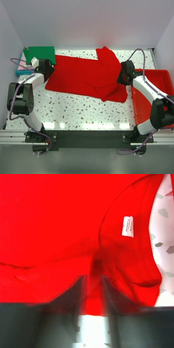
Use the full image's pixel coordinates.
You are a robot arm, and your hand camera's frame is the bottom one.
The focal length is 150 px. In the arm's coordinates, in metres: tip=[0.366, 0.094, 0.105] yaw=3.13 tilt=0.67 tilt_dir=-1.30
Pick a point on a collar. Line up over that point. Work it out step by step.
Collar: at (136, 254)
Where the gripper would land: (105, 259)
Offset right in the picture ≈ 0.047 m
Offset up in the picture ≈ 0.010 m
Picture right, in the arm's axes = (cos(yaw), sin(yaw)) = (cos(3.13), sin(3.13)) = (-1.000, 0.012)
Picture up, in the arm's axes = (-sin(yaw), cos(yaw)) = (-0.012, -1.000)
Move = offset right · picture right + offset up · picture up = 0.047 · (-1.000, 0.012) + 0.010 · (-0.012, -1.000) = (-0.047, -0.009) m
Goal = tip + move = (0.366, 0.094) + (-0.047, -0.009) = (0.319, 0.085) m
Distance to move = √((-0.047)² + (-0.009)²) = 0.048 m
Lined up before the move (within 0.02 m)? 0.048 ≥ 0.02, so no
